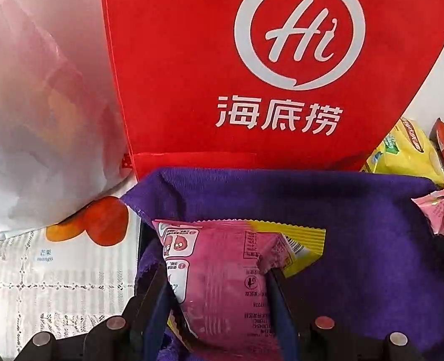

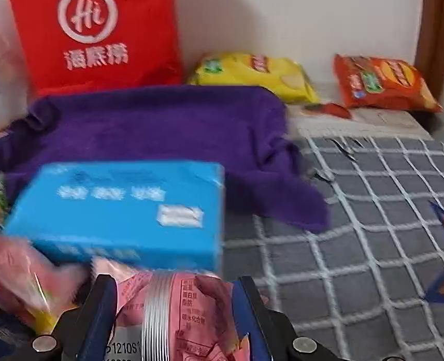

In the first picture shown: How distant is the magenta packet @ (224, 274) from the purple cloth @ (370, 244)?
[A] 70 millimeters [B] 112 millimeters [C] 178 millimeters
[C] 178 millimeters
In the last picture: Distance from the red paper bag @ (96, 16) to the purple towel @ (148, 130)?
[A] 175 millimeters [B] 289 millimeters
[A] 175 millimeters
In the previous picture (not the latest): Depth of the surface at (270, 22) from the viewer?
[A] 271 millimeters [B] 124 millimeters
[B] 124 millimeters
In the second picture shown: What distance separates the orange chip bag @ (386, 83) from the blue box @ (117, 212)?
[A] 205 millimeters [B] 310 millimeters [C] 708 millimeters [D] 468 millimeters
[D] 468 millimeters
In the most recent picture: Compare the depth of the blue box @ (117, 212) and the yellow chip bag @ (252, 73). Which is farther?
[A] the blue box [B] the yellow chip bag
[B] the yellow chip bag
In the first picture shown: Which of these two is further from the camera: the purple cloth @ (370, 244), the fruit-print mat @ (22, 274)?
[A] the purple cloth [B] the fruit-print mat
[A] the purple cloth
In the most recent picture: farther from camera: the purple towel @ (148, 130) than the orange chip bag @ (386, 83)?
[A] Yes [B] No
[B] No
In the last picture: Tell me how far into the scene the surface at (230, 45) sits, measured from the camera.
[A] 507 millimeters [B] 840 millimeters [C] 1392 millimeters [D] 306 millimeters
[A] 507 millimeters
